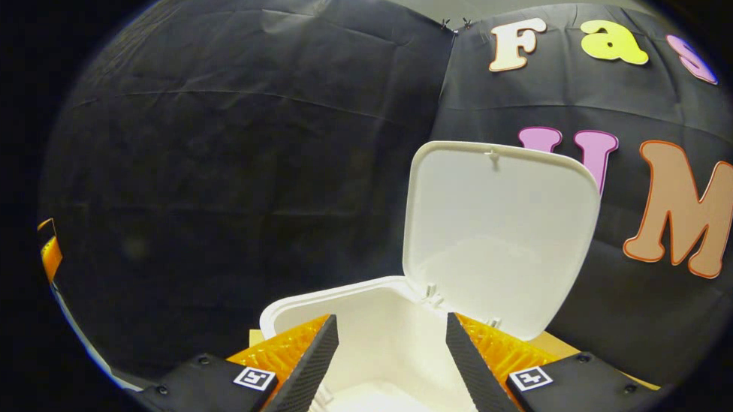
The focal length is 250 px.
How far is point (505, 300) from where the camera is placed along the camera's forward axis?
19.4 cm

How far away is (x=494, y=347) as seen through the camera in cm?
9.1

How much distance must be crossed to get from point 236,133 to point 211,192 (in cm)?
23.2

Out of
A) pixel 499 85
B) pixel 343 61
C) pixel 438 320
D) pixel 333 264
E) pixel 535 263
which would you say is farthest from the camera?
pixel 333 264

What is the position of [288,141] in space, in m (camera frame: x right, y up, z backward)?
(-0.276, 0.264, -0.825)

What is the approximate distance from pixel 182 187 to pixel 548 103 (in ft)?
3.785

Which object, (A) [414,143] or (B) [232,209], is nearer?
(B) [232,209]

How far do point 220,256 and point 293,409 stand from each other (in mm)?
868

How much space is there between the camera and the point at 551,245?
16.2 centimetres

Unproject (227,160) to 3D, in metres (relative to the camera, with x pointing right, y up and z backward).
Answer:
(-0.459, 0.180, -0.719)

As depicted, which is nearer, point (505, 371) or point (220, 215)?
point (505, 371)

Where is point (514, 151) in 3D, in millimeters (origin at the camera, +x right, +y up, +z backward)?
(128, 59, -187)

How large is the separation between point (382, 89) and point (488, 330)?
3.520 ft

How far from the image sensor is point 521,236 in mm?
186

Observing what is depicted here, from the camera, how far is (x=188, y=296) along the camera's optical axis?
0.695 m

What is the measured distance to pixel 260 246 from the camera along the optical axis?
0.854 metres

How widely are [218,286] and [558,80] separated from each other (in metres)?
1.391

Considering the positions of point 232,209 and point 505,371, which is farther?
point 232,209

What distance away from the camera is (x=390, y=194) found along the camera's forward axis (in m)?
1.146

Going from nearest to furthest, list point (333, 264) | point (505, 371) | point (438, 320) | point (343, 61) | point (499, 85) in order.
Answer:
point (505, 371) < point (438, 320) < point (499, 85) < point (343, 61) < point (333, 264)

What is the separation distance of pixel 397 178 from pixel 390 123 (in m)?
0.290

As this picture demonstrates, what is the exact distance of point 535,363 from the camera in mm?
67

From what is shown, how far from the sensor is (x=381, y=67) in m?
0.923
